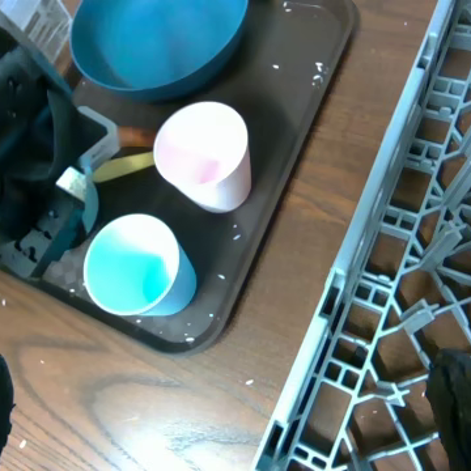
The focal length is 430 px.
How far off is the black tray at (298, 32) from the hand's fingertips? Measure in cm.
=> ~44.3 cm
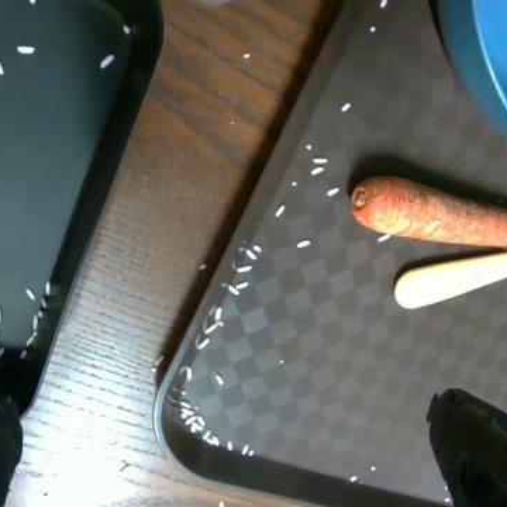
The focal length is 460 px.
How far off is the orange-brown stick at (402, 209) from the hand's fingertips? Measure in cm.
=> ~14.6 cm
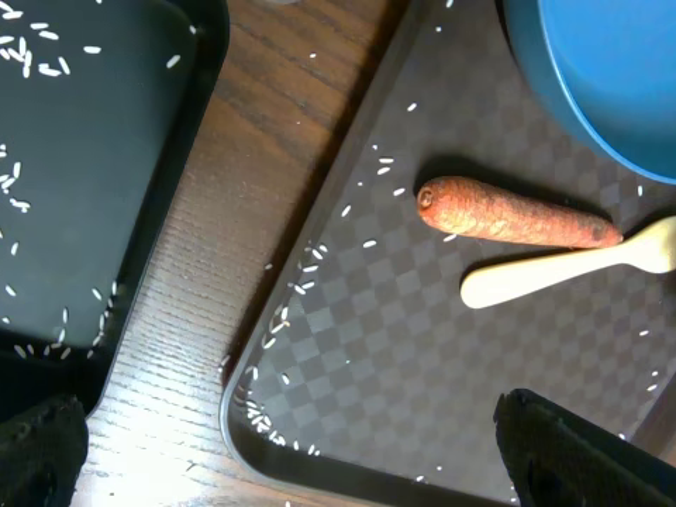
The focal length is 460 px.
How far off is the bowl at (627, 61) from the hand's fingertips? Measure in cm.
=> ~25.3 cm
